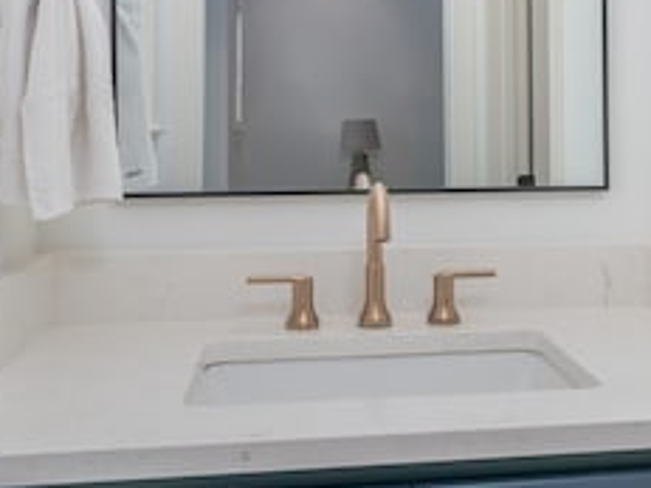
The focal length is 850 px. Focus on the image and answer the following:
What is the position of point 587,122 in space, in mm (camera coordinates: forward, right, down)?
(1424, 460, -211)

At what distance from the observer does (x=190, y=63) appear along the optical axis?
1.43 meters

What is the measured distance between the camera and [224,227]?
57.6 inches

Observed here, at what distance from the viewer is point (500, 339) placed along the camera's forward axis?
4.35 ft

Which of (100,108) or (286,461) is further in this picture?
(100,108)

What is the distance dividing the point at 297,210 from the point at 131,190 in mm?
267

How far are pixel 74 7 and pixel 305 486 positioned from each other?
0.69 metres

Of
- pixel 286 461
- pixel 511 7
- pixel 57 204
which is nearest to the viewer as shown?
pixel 286 461

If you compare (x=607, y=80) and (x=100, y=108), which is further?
(x=607, y=80)

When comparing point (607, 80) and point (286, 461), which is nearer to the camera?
point (286, 461)

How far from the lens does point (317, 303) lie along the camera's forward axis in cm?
144

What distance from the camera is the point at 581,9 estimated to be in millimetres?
1396

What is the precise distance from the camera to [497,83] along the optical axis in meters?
1.43

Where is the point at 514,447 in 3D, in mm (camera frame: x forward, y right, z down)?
(904, 200, 207)

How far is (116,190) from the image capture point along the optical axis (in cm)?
122

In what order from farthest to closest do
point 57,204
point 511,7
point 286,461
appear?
point 511,7 > point 57,204 > point 286,461

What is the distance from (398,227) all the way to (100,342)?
0.49m

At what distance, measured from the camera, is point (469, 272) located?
1386 mm

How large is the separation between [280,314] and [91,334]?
0.28 meters

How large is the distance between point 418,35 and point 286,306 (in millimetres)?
505

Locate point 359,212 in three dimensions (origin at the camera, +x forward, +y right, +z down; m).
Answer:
(1.46, 0.06, -0.06)

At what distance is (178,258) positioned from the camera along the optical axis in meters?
1.43

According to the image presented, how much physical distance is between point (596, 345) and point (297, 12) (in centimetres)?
72
